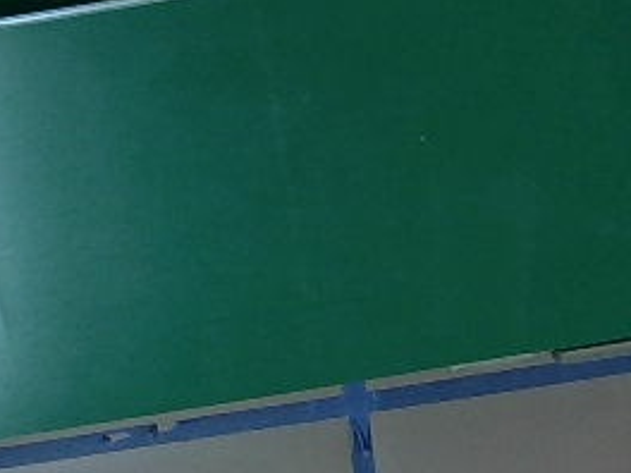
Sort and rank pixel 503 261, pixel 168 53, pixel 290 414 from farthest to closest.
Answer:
pixel 290 414, pixel 503 261, pixel 168 53

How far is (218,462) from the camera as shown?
1.624 feet

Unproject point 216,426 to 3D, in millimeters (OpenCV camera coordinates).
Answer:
(-43, 82, 490)

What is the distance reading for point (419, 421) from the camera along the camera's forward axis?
494mm

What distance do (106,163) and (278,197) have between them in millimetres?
61

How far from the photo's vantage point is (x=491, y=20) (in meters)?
0.37

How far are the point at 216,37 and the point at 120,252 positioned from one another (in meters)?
0.08

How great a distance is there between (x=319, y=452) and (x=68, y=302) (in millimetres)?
151

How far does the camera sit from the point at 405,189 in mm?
390

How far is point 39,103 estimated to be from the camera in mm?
376

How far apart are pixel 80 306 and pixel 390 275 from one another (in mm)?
111

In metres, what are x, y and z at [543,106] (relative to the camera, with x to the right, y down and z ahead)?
(0.079, -0.045, 0.384)

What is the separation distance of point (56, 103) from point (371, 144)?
0.359ft

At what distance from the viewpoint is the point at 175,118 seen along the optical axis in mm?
380

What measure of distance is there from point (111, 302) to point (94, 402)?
1.52 inches

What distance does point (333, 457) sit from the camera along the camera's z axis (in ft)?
1.63

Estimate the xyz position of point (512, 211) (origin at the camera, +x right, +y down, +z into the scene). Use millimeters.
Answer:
(69, -9, 394)

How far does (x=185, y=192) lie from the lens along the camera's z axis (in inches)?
15.24

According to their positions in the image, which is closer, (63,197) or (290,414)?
(63,197)

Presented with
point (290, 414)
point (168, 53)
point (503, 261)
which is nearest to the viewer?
point (168, 53)

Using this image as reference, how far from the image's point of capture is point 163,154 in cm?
38.3

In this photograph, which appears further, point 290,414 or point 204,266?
point 290,414

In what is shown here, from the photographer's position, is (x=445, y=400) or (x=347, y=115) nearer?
(x=347, y=115)
